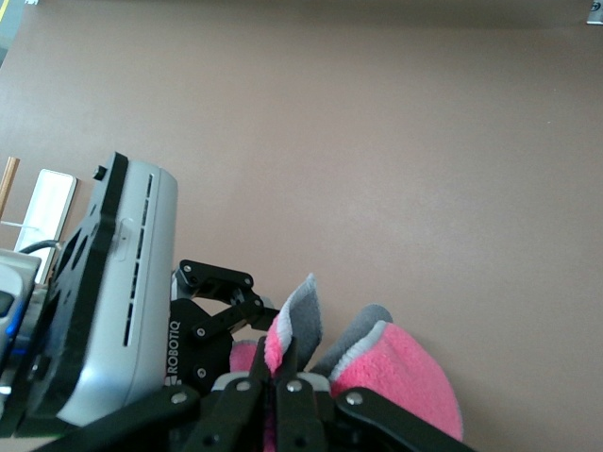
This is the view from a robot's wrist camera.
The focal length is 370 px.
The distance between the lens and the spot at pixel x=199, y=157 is 60.4 cm.
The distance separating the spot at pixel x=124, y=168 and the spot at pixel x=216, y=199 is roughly 41.1 cm.
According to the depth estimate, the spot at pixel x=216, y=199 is 57.7 cm from the camera.
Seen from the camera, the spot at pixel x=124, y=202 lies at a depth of 15.7 cm.
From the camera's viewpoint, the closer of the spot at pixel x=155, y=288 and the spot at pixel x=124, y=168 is the spot at pixel x=155, y=288.
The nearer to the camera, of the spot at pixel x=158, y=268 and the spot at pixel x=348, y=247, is the spot at pixel x=158, y=268.
